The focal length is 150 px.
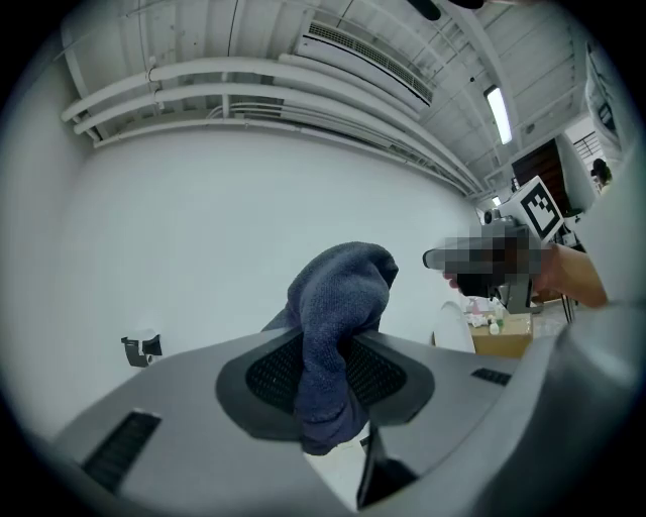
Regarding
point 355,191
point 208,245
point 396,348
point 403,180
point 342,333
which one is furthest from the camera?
point 403,180

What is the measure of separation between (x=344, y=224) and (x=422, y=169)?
1.642m

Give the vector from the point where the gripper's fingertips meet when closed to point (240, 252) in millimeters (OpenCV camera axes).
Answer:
(-420, -70, 612)

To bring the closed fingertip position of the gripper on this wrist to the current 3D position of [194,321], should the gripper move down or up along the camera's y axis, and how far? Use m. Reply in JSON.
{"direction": "down", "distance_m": 0.254}

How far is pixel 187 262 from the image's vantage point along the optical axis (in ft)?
1.987

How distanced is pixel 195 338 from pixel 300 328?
2.620ft

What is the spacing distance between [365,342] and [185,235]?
0.924 m

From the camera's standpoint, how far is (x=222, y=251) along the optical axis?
687 mm

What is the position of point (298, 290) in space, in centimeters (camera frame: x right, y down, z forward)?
(-1.7, 2.5, 10.7)

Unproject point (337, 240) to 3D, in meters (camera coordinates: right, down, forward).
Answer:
(0.102, -0.099, 0.962)

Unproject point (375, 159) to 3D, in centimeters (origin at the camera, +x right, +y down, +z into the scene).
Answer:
(58.7, -105.2, 142.8)

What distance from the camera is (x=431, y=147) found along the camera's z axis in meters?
1.323

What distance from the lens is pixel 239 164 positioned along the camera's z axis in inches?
32.86

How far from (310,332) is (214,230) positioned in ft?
2.748

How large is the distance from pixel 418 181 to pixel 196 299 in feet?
8.181

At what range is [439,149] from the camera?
1.297 metres

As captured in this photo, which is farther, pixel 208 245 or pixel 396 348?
pixel 208 245

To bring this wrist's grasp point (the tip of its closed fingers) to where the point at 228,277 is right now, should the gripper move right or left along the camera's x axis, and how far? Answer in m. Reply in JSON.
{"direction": "left", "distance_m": 0.462}

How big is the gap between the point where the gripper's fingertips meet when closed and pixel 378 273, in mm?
53

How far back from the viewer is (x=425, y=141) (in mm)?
1246

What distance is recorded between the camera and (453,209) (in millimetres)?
2007

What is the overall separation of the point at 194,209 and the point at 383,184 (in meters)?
1.517

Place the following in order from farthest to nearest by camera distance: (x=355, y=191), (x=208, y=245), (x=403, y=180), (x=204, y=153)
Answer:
(x=403, y=180), (x=355, y=191), (x=204, y=153), (x=208, y=245)

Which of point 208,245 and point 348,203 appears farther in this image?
point 348,203

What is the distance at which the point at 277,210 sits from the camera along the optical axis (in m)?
0.858

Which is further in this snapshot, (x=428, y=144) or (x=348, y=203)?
(x=428, y=144)

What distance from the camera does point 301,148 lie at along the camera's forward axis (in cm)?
106.2
